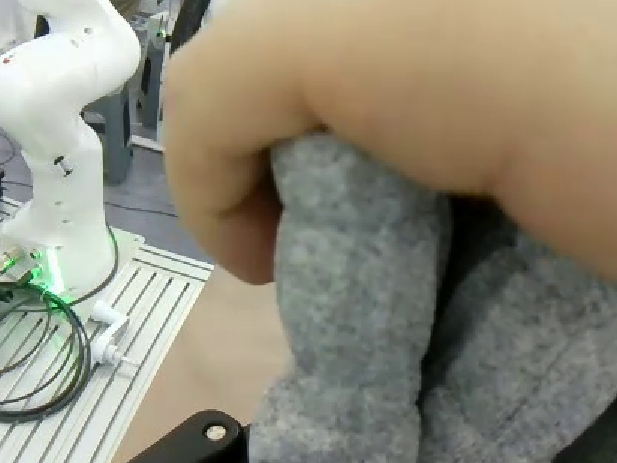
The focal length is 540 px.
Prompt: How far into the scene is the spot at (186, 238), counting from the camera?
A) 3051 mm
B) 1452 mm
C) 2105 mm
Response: C

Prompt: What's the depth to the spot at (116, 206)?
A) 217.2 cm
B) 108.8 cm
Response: A

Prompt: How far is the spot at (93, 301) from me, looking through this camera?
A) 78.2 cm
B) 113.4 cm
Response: A

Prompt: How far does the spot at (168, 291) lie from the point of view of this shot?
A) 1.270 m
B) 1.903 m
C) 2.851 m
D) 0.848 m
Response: D

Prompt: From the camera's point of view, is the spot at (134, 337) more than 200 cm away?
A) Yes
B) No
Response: B

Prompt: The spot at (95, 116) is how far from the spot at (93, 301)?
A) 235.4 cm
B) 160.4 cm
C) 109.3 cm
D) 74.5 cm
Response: B

